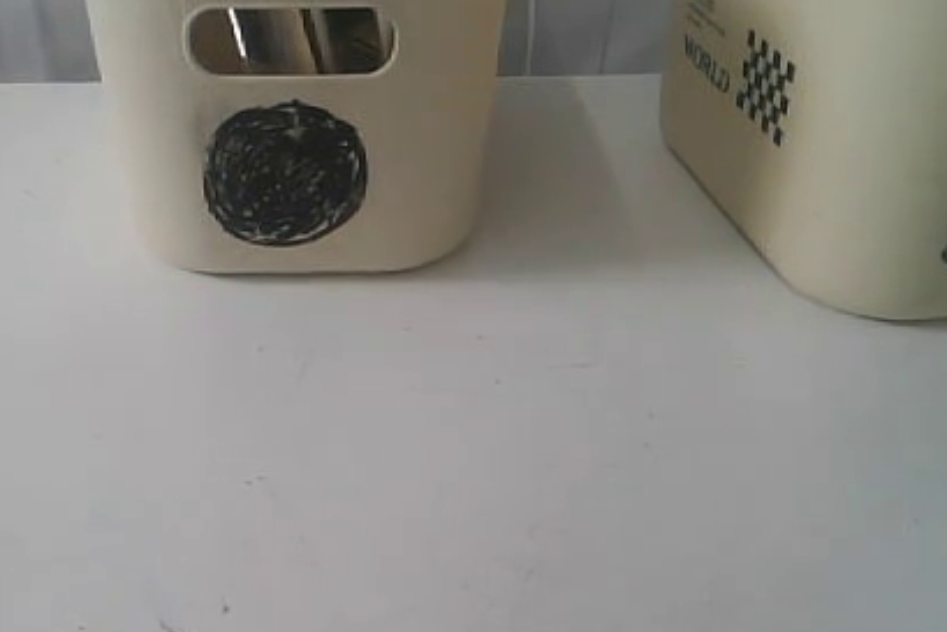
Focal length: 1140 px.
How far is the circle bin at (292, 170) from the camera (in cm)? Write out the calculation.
True span ~ 15.5 cm
Opposite edges: (107, 99), (492, 99)
Span in the image = 492 - 107 = 385 px
Distance from the camera = focal length * true span / span in the image = 1140 * 15.5 / 385 = 45.9 cm
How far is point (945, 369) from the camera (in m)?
0.435
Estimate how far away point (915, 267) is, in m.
0.434
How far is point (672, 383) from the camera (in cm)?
43.1
